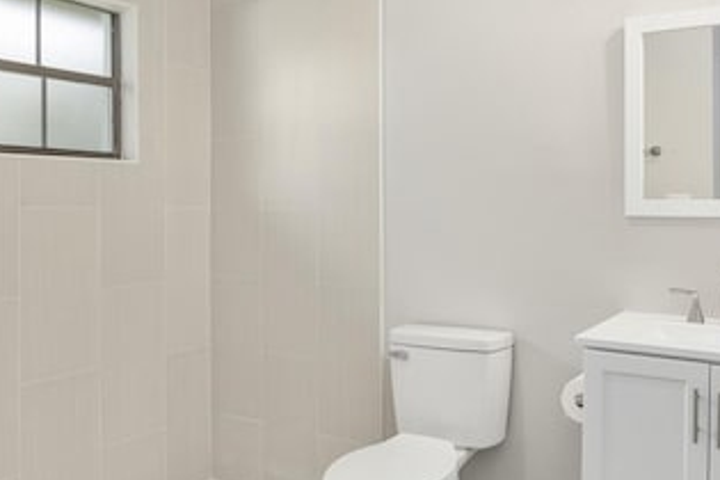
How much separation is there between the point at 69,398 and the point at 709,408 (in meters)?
2.11

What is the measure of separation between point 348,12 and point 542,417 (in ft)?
5.37

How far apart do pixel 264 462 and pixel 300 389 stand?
14.2 inches

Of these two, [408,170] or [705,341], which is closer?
[705,341]

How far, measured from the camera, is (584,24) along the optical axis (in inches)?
92.8

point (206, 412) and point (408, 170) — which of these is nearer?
point (408, 170)

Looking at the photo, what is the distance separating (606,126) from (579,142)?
10 cm

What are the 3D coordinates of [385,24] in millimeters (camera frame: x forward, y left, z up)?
(2780, -100, 808)

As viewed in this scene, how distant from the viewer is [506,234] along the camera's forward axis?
2.55 m

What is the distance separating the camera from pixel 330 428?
2966 millimetres

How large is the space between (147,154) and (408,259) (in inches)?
43.6

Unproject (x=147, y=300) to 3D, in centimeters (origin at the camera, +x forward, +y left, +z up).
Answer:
(303, 82, -23)

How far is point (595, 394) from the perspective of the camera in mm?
1938

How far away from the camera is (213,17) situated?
323cm

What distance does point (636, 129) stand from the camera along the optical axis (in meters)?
2.24

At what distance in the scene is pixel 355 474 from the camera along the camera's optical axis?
227cm

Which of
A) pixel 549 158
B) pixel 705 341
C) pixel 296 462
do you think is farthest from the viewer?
pixel 296 462

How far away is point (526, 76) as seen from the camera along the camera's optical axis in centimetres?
248

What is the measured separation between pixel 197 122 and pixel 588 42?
1.66m

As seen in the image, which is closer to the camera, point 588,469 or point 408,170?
point 588,469

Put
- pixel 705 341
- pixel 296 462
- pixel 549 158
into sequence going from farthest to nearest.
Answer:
pixel 296 462, pixel 549 158, pixel 705 341

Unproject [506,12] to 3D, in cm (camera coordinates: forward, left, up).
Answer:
(251, -50, 78)

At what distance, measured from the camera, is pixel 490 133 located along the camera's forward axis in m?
2.56
